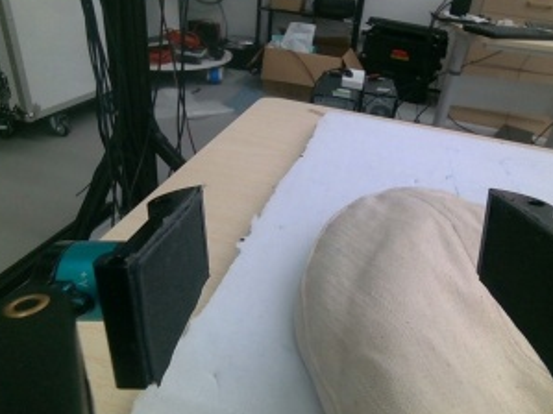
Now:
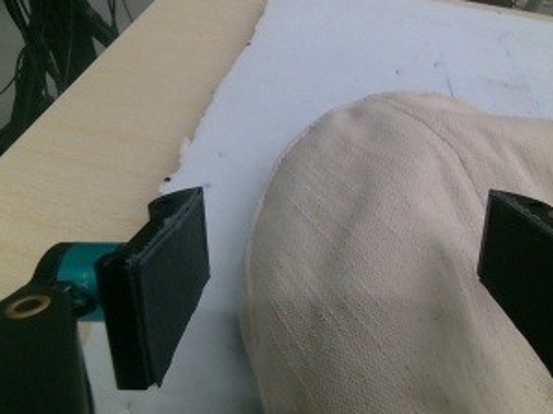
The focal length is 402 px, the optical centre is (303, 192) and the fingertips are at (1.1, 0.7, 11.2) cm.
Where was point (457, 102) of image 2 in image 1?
[456, 196]
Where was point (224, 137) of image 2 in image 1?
[284, 216]
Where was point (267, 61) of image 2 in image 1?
[315, 169]
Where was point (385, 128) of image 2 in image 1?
[401, 205]
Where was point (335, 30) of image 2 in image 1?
[368, 150]
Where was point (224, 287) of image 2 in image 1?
[283, 310]
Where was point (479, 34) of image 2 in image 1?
[484, 158]
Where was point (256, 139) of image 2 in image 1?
[307, 218]
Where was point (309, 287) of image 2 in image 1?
[347, 289]
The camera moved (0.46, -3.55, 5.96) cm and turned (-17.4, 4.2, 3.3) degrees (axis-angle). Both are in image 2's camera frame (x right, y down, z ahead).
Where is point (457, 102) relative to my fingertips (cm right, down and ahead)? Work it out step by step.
Match in image 1: (456, 196)
Lens distortion: small
Corrected for the turn = (456, 196) rotated by (17.4, -4.2, -3.3) degrees = (426, 64)
Shift in y = 64 - 102 = -38 px
Pixels from centre = 64 - 192 = -128 px
Depth = (focal length · move down - pixels from centre · move ahead) / shift = (402 · (-3.55) - (-128) · 5.96) / (-38) = (-1427.1 - (-762.88)) / (-38) = -664.22 / (-38) = 17.5 cm
Right of the camera = (x - centre x) · depth / focal length = (457 - 303) · 17.5 / 402 = 6.7 cm
Down from the camera = (y - centre y) · depth / focal length = (102 - 192) · 17.5 / 402 = -3.9 cm
From the fingertips = (right, down, depth) - fingertips = (6.7, -3.9, 17.5) - (1.1, 0.7, 11.2) = (5.6, -4.6, 6.3) cm
Between the fingers? no
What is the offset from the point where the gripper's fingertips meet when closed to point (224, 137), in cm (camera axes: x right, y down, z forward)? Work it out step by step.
Match in image 1: (284, 216)
Lens distortion: small
Corrected for the turn = (284, 216) rotated by (17.4, -4.2, -3.3) degrees = (251, 94)
Shift in y = 94 - 137 = -43 px
Pixels from centre = 94 - 192 = -98 px
Depth = (focal length · move down - pixels from centre · move ahead) / shift = (402 · (-3.55) - (-98) · 5.96) / (-43) = (-1427.1 - (-584.08)) / (-43) = -843.02 / (-43) = 19.6 cm
Right of the camera = (x - centre x) · depth / focal length = (224 - 303) · 19.6 / 402 = -3.9 cm
Down from the camera = (y - centre y) · depth / focal length = (137 - 192) · 19.6 / 402 = -2.7 cm
From the fingertips = (right, down, depth) - fingertips = (-3.9, -2.7, 19.6) - (1.1, 0.7, 11.2) = (-5.0, -3.4, 8.4) cm
Between the fingers? no
